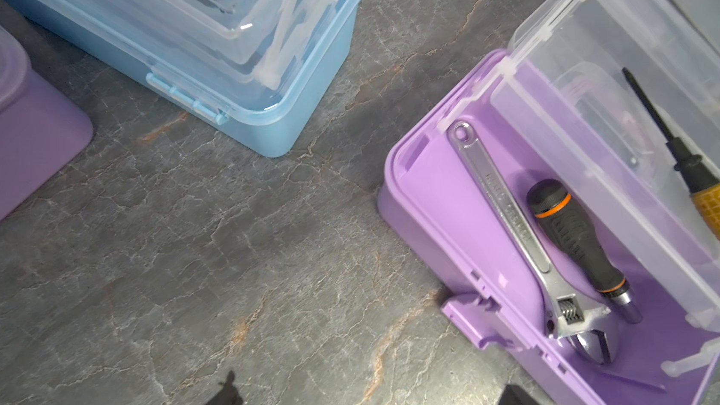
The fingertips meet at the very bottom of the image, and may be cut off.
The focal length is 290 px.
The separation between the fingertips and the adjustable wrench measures 23.3 centimeters.
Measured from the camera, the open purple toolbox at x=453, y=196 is 27.2 centimeters away.
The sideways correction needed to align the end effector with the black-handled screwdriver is 18.4 centimeters to the right.
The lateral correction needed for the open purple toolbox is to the right.
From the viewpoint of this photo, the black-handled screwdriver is 25.3 centimeters away.
